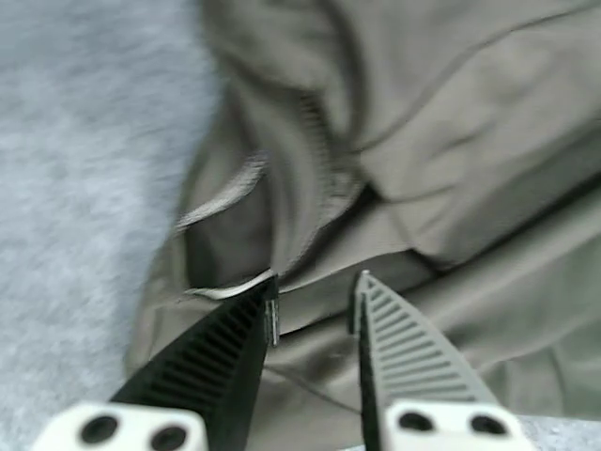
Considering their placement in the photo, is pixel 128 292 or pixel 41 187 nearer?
pixel 41 187

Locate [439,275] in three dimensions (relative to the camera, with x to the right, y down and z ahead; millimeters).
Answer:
(59, 21, 180)

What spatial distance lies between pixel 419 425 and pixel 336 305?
0.353ft

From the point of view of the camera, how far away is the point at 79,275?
185 mm

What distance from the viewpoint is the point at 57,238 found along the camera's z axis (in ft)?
0.58

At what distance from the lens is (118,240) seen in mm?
176

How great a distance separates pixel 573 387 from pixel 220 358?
0.20 meters

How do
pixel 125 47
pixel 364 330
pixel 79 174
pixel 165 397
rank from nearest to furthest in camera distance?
pixel 165 397 < pixel 364 330 < pixel 125 47 < pixel 79 174

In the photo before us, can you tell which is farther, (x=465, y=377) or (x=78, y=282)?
(x=78, y=282)

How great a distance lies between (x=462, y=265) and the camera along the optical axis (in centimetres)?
17.6

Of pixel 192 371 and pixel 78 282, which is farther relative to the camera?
pixel 78 282

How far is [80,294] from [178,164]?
80 mm

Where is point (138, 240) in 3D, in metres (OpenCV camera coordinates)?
(-0.067, 0.006, 0.176)

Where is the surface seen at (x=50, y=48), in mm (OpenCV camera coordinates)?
(-83, -60, 142)

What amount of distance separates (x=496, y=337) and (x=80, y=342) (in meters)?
0.19

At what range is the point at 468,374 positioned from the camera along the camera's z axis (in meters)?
0.09

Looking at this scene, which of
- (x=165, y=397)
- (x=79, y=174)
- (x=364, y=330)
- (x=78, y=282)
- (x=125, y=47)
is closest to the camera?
(x=165, y=397)

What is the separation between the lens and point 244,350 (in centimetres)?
9.8

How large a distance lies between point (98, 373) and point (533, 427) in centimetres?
23.2

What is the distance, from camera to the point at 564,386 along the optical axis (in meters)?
0.21

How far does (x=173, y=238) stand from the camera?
17.3cm

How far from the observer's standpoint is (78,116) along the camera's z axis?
153 millimetres

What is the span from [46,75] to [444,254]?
0.532 ft
